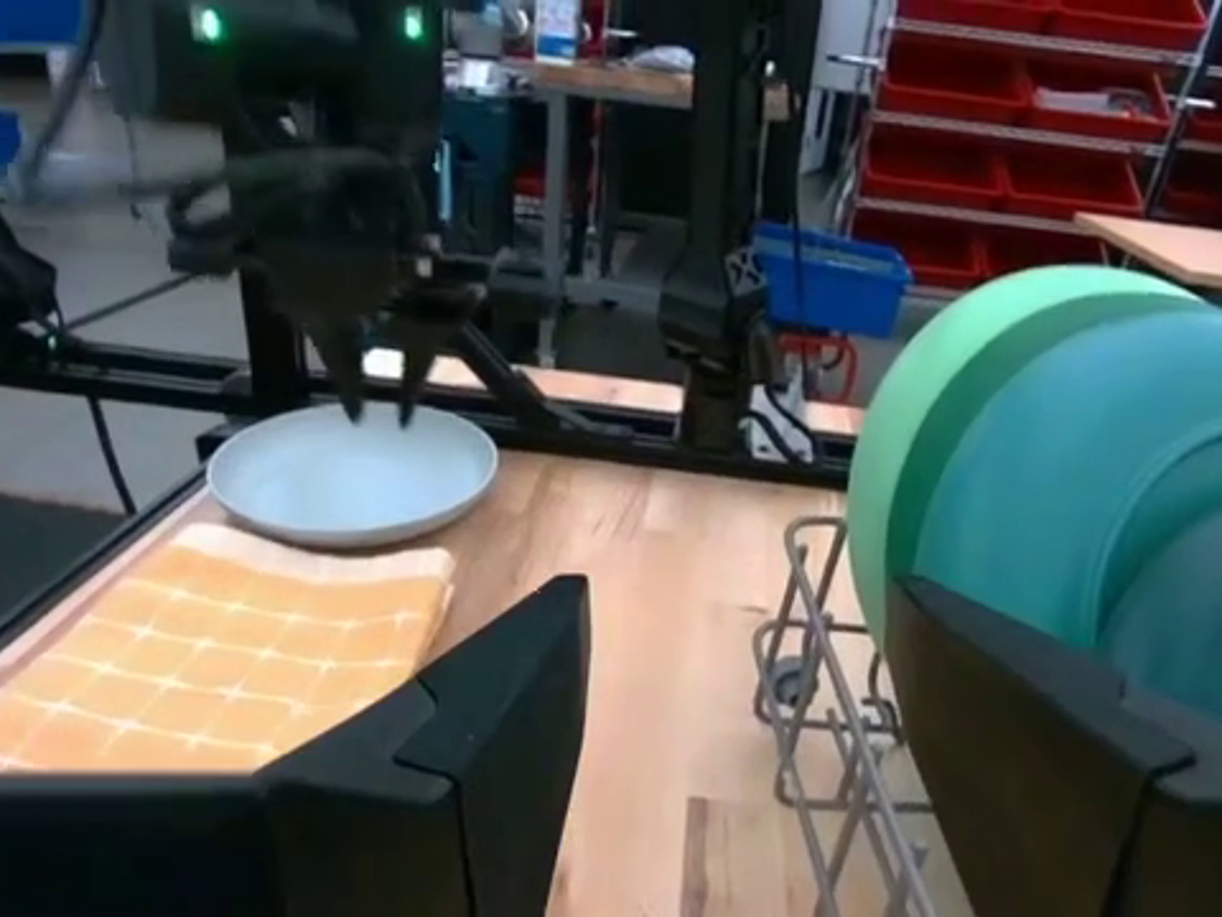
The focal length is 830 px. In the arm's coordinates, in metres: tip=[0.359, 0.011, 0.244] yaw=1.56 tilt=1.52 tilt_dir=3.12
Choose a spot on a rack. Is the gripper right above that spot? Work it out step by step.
Rack: pixel (808, 701)
Where the gripper would land: below the image
Offset right in the image ≈ 0.085 m
Offset up in the image ≈ 0.254 m
Image right, in the arm's axes = (cos(yaw), sin(yaw)) = (cos(1.56), sin(1.56)) = (0.011, 1.000)
Image up, in the arm's axes = (-sin(yaw), cos(yaw)) = (-1.000, 0.011)
Move = offset right · image right + offset up · image up = 0.085 · (0.011, 1.000) + 0.254 · (-1.000, 0.011) = (-0.253, 0.088) m
New position = tip + move = (0.359, 0.011) + (-0.253, 0.088) = (0.106, 0.099) m
Distance to move = √((-0.253)² + 0.088²) = 0.268 m
Lined up (within 0.02 m)? 0.268 ≥ 0.02, so no
